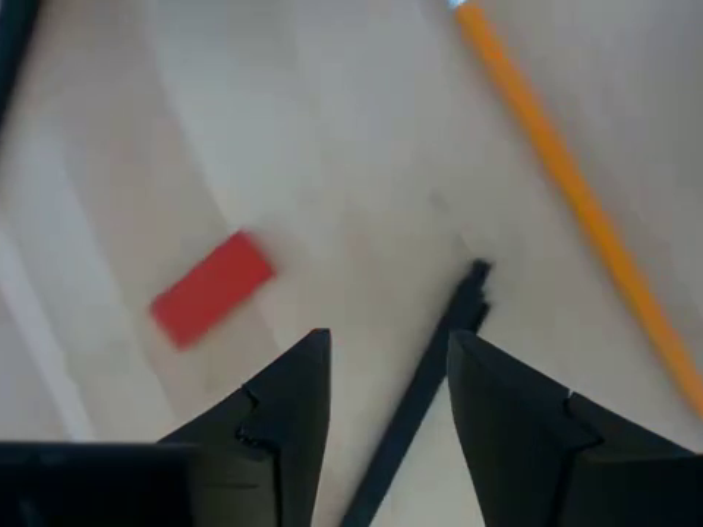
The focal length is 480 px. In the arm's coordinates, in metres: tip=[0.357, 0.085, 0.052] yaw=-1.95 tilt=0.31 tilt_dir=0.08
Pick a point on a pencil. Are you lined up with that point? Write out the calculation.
Pencil: pixel (583, 210)
Going straight down, the gripper lands at: (401, 312)
Error right in the image ≈ 0.059 m
Error up in the image ≈ 0.035 m
Image right, in the arm's axes = (cos(yaw), sin(yaw)) = (cos(-1.95), sin(-1.95)) = (-0.370, -0.929)
Image up, in the arm's axes = (-sin(yaw), cos(yaw)) = (0.929, -0.370)
Move = error right × image right + error up × image up = 0.059 × (-0.370, -0.929) + 0.035 × (0.929, -0.370) = (0.011, -0.068) m
Goal = tip + move = (0.357, 0.085) + (0.011, -0.068) = (0.368, 0.017) m
Length of the move = √(0.011² + (-0.068)²) = 0.069 m
Lined up (within 0.02 m)? 0.069 ≥ 0.02, so no
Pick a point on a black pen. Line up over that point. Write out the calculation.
Black pen: pixel (421, 384)
Going straight down, the gripper lands at: (401, 312)
Error right in the image ≈ 0.008 m
Error up in the image ≈ -0.025 m
Image right, in the arm's axes = (cos(yaw), sin(yaw)) = (cos(-1.95), sin(-1.95)) = (-0.370, -0.929)
Image up, in the arm's axes = (-sin(yaw), cos(yaw)) = (0.929, -0.370)
Move = error right × image right + error up × image up = 0.008 × (-0.370, -0.929) + (-0.025) × (0.929, -0.370) = (-0.026, 0.002) m
Goal = tip + move = (0.357, 0.085) + (-0.026, 0.002) = (0.331, 0.087) m
Length of the move = √((-0.026)² + 0.002²) = 0.026 m
Lined up before the move (within 0.02 m)? 0.026 ≥ 0.02, so no
